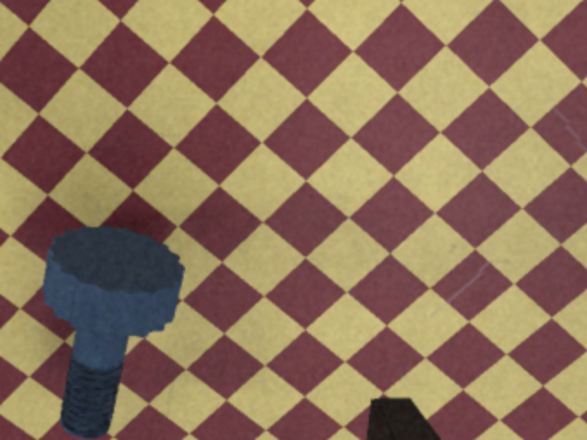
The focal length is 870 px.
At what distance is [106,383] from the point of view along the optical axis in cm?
12.4

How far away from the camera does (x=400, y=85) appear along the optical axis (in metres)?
0.124

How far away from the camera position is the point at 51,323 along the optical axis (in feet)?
0.434

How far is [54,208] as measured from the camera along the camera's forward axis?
0.408 feet

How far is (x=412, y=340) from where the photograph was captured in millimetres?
143

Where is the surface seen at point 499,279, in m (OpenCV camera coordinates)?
(0.030, 0.009, 0.140)

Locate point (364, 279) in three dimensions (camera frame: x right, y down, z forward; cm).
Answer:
(1.0, 0.9, 13.7)

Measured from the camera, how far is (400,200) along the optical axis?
132mm

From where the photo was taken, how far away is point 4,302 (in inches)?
5.10

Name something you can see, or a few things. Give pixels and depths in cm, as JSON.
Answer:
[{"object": "bolt", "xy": [106, 300], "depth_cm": 11.0}]

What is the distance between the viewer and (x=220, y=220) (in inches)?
5.08
